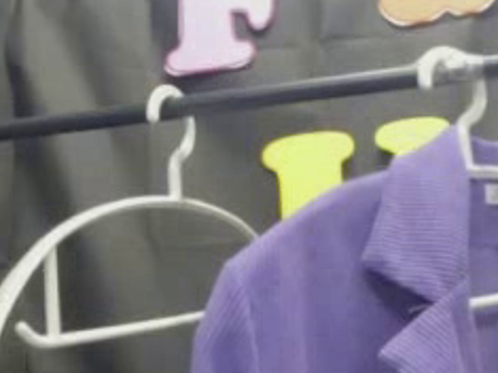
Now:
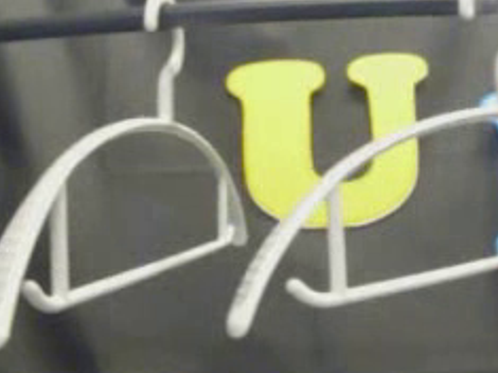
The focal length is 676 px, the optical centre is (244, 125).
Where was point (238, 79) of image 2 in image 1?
[273, 153]
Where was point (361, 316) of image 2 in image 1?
hidden
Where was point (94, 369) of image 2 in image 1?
out of view
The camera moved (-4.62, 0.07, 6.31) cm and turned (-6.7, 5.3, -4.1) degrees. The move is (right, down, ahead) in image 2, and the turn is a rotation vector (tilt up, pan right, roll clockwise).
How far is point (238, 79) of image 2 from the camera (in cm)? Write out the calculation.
In image 1: (273, 153)
Lens distortion: too large to triangulate
Depth by eye ~ 112.7 cm
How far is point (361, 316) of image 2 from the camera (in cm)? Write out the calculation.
In image 1: hidden, so can't triangulate
Depth by eye ~ 88.3 cm
